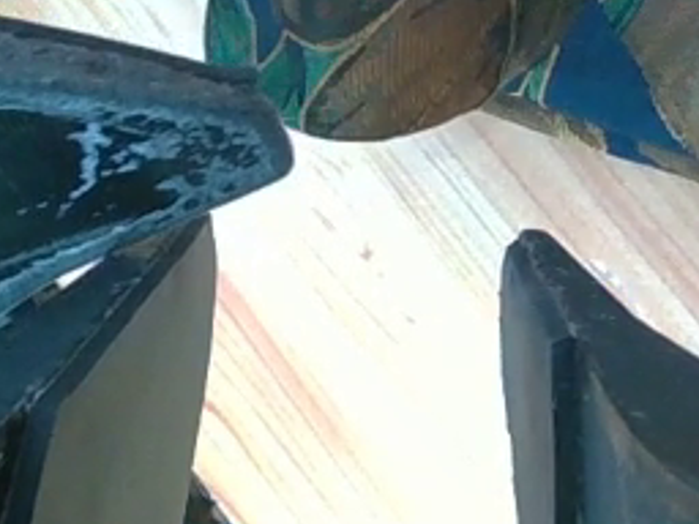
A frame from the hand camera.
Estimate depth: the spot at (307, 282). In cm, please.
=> The spot at (307, 282) sits about 24 cm away.
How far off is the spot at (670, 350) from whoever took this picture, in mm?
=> I'd estimate 99 mm.
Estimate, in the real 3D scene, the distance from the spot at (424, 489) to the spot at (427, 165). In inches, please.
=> It's about 3 in.
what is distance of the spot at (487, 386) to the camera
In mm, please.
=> Estimated at 221 mm.
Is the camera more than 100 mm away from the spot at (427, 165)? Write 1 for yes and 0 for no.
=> 1
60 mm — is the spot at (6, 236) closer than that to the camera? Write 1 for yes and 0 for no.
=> 0
